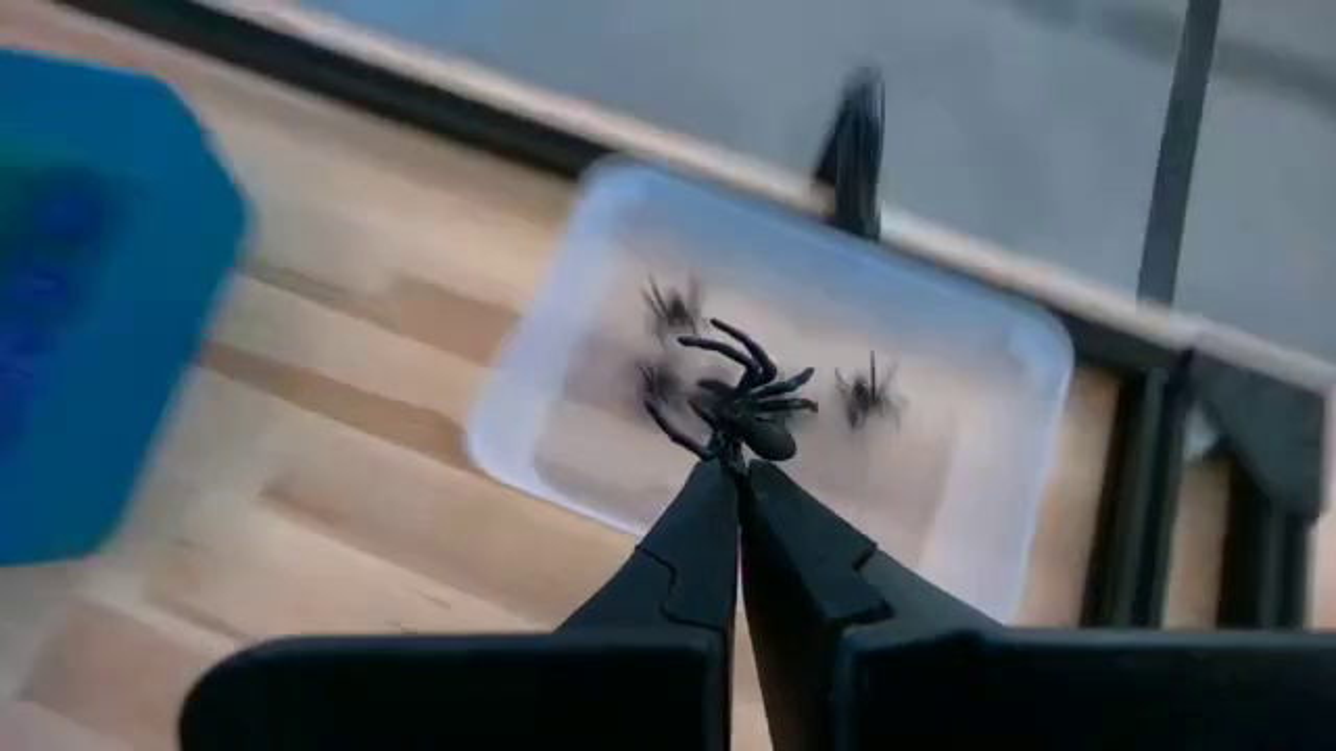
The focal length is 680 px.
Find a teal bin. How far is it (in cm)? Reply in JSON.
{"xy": [128, 153], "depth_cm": 29.1}
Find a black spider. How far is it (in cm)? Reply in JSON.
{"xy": [869, 399], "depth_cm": 29.7}
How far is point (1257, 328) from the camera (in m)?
1.314
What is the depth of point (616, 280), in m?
0.314
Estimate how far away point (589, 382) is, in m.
0.297
